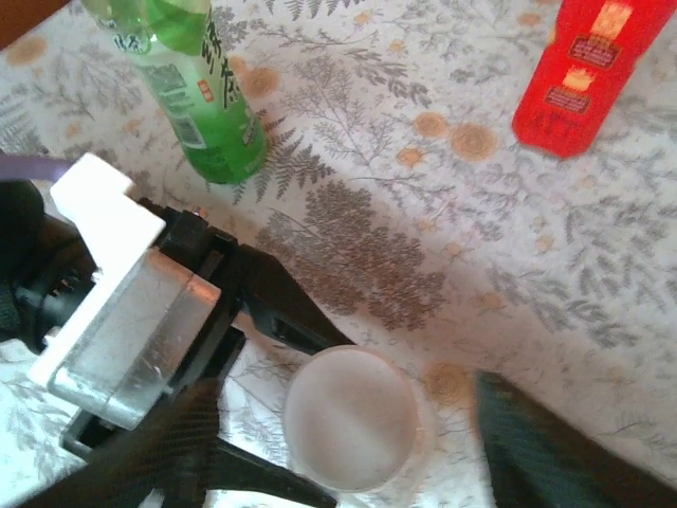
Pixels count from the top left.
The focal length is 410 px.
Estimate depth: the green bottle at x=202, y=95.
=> It's about 27.2 centimeters away.
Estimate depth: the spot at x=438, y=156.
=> It's about 34.8 centimeters away.
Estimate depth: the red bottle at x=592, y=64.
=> It's about 25.7 centimeters away.
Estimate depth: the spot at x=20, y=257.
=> It's about 16.0 centimeters away.
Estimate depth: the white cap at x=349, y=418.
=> It's about 11.3 centimeters away.
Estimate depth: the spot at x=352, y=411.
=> It's about 11.4 centimeters away.
